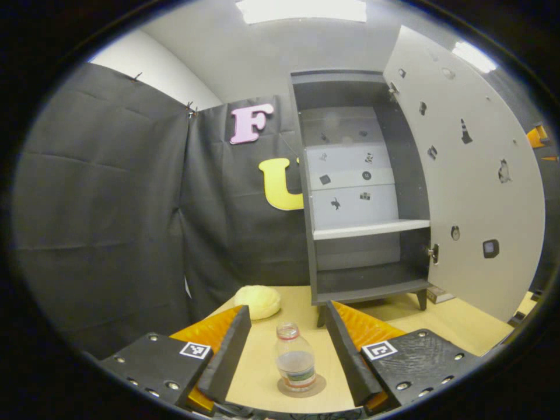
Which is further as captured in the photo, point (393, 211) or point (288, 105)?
point (288, 105)

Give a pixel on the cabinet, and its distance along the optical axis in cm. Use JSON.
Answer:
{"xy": [359, 192], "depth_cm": 73.9}

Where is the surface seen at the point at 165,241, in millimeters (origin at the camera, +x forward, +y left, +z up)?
(904, 660, -205)

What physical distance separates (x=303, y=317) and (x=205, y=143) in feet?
4.067

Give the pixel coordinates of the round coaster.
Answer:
[317, 385]

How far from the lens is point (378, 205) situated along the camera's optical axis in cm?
71.6

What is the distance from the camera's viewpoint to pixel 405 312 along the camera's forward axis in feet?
1.433

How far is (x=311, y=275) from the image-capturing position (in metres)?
0.476

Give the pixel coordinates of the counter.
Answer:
(440, 326)

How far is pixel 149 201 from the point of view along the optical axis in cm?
82.8

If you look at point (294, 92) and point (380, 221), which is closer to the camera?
point (294, 92)

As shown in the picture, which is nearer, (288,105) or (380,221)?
(380,221)

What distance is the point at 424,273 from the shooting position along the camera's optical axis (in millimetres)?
436

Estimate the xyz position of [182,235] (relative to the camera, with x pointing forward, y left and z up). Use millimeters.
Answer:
(1052, 622, -181)

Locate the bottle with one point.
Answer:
[294, 363]

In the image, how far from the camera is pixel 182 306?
0.870m

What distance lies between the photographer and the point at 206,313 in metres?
0.989

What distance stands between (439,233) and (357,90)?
69.7 cm

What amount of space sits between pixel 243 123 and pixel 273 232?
826 millimetres

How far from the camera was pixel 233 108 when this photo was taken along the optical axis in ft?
3.673

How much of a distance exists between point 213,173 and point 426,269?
1177 mm
